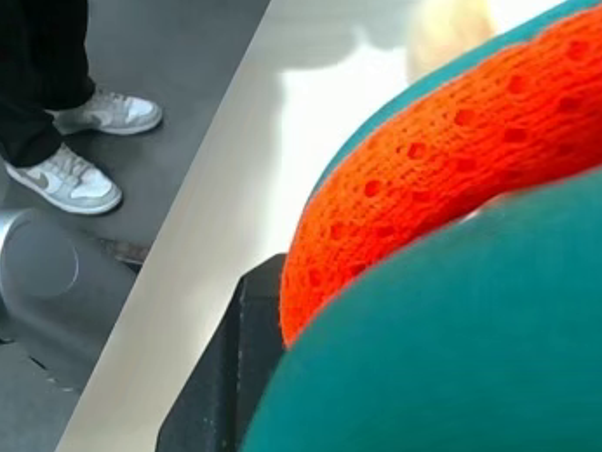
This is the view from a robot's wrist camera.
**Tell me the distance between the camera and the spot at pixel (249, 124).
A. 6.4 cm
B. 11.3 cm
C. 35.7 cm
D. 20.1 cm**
C

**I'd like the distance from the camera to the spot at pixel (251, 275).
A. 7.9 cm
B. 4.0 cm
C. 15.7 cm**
A

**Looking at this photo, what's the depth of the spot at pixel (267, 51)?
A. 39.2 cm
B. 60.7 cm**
A

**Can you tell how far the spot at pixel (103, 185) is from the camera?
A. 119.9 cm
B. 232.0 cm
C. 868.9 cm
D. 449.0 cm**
A

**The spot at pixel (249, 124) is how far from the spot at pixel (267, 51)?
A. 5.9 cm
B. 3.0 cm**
A

